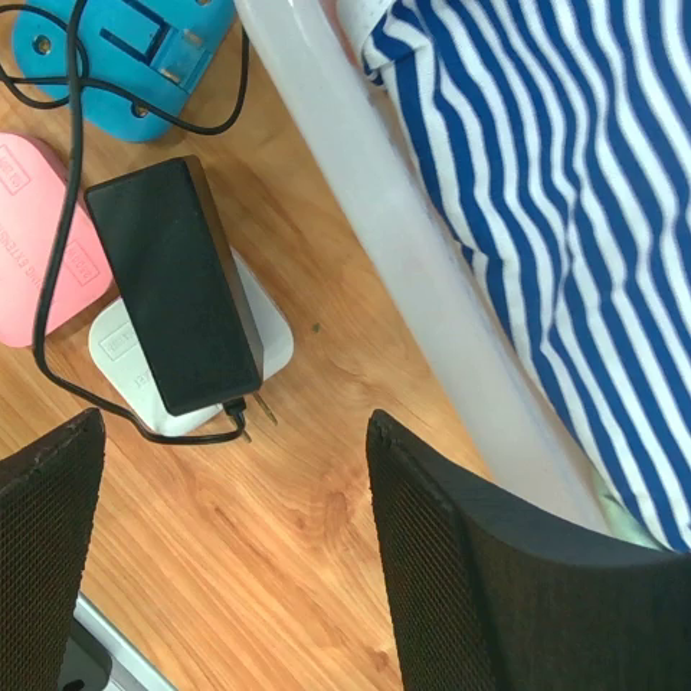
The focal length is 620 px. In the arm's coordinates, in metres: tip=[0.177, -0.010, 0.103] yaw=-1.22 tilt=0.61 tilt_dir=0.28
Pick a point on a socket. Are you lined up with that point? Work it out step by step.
Socket: at (123, 357)
Where the gripper would land if it went straight down: (233, 378)
Offset right in the image ≈ -0.040 m
Offset up in the image ≈ -0.007 m (measured in the arm's xy plane; from this camera angle, the point appears above the landing spot)
Image right, in the arm's axes = (cos(yaw), sin(yaw)) = (cos(-1.22), sin(-1.22)) = (0.344, -0.939)
Image up, in the arm's axes = (-sin(yaw), cos(yaw)) = (0.939, 0.344)
Move = offset right × image right + offset up × image up = -0.040 × (0.344, -0.939) + (-0.007) × (0.939, 0.344) = (-0.020, 0.035) m
Target = tip + move = (0.177, -0.010) + (-0.020, 0.035) = (0.157, 0.025) m
Distance to move = √((-0.020)² + 0.035²) = 0.040 m
Lined up (within 0.02 m)? 0.040 ≥ 0.02, so no
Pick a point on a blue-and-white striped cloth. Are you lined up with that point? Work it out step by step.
Blue-and-white striped cloth: at (634, 216)
Where the gripper would land if it went straight down: (233, 378)
Offset right in the image ≈ 0.122 m
Offset up in the image ≈ 0.046 m
Image right, in the arm's axes = (cos(yaw), sin(yaw)) = (cos(-1.22), sin(-1.22)) = (0.344, -0.939)
Image up, in the arm's axes = (-sin(yaw), cos(yaw)) = (0.939, 0.344)
Move = offset right × image right + offset up × image up = 0.122 × (0.344, -0.939) + 0.046 × (0.939, 0.344) = (0.085, -0.099) m
Target = tip + move = (0.177, -0.010) + (0.085, -0.099) = (0.262, -0.109) m
Distance to move = √(0.085² + (-0.099)²) = 0.130 m
Lined up (within 0.02 m)? 0.130 ≥ 0.02, so no
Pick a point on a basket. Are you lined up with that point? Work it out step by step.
Basket: at (360, 180)
Where the gripper would land if it went straight down: (233, 378)
Offset right in the image ≈ 0.025 m
Offset up in the image ≈ 0.056 m
Image right, in the arm's axes = (cos(yaw), sin(yaw)) = (cos(-1.22), sin(-1.22)) = (0.344, -0.939)
Image up, in the arm's axes = (-sin(yaw), cos(yaw)) = (0.939, 0.344)
Move = offset right × image right + offset up × image up = 0.025 × (0.344, -0.939) + 0.056 × (0.939, 0.344) = (0.061, -0.004) m
Target = tip + move = (0.177, -0.010) + (0.061, -0.004) = (0.238, -0.014) m
Distance to move = √(0.061² + (-0.004)²) = 0.061 m
Lined up (within 0.02 m)? 0.061 ≥ 0.02, so no
